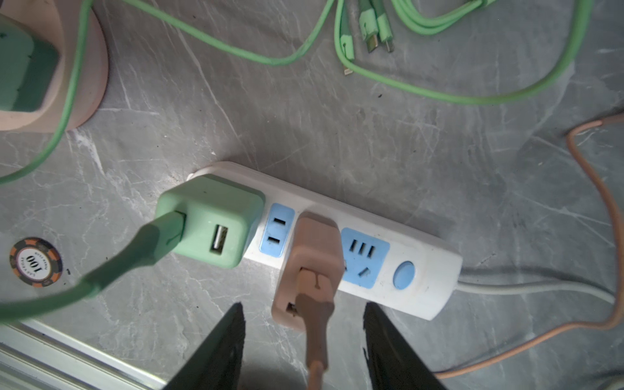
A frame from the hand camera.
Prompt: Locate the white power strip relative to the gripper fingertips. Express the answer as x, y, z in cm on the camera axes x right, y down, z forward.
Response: (8.7, -0.1, 5.2)

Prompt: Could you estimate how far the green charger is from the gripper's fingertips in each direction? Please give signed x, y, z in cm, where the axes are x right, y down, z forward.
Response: (-3.9, -3.8, -0.2)

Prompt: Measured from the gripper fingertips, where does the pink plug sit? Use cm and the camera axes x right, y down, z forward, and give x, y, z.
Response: (0.5, -2.6, 0.4)

